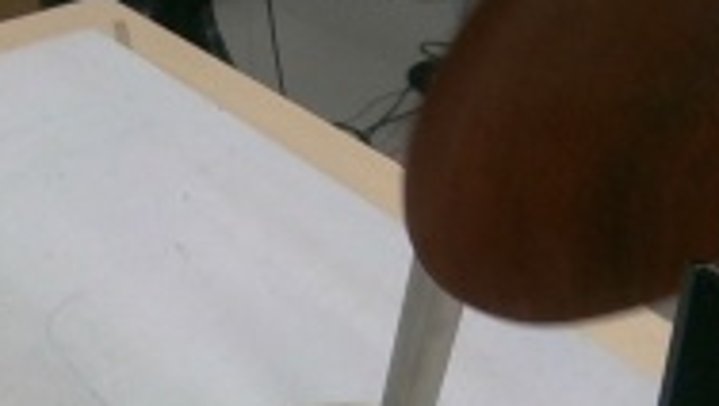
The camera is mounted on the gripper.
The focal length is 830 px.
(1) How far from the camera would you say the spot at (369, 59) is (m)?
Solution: About 2.287 m.
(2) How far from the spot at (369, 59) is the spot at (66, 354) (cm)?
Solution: About 193.8 cm.
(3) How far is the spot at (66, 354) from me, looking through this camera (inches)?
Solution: About 16.2 in.
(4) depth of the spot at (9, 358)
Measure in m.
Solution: About 0.403 m.
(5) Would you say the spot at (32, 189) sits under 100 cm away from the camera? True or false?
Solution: True.
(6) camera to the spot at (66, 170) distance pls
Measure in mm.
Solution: About 550 mm.
